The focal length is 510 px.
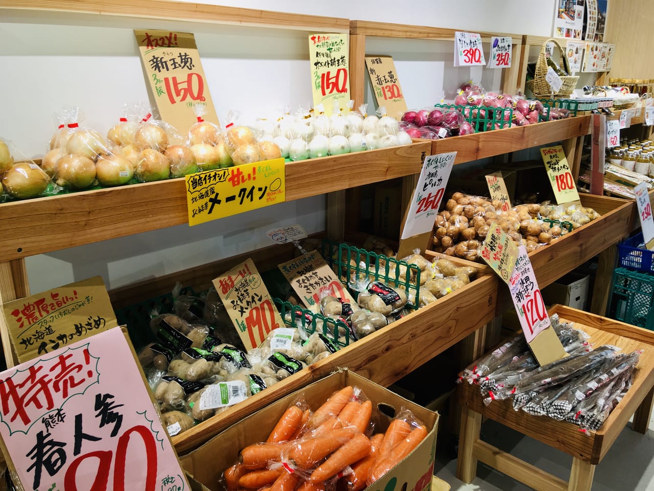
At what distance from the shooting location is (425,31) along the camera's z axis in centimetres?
250

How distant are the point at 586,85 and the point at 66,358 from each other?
4.65 meters

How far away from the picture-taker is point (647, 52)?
4453mm

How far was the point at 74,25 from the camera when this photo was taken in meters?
1.46

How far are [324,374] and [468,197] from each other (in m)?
1.42

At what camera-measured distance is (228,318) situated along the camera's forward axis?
5.68 feet

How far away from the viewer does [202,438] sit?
1.16 metres

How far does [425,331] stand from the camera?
1.71 meters

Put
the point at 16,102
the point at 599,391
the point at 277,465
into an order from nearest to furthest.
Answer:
the point at 277,465
the point at 16,102
the point at 599,391

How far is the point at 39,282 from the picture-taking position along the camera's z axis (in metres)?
1.55

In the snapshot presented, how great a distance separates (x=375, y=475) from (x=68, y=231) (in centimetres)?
87

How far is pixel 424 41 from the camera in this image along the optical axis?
2.68 meters

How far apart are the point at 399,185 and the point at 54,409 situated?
1.78 meters

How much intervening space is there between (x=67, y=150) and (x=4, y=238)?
1.10 feet

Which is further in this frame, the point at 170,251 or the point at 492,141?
the point at 492,141

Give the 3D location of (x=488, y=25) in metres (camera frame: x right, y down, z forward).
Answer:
(0.98, -1.34, 3.08)

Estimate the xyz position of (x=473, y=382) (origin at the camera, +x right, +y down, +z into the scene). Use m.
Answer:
(0.58, 0.54, 1.98)

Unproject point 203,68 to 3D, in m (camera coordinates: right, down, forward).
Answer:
(-0.43, -0.62, 1.77)

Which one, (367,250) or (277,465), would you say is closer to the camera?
(277,465)

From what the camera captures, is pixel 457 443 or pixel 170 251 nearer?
pixel 170 251

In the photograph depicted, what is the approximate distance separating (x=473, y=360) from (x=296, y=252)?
35.5 inches

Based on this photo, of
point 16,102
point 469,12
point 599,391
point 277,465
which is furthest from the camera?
point 469,12

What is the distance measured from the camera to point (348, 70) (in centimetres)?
218
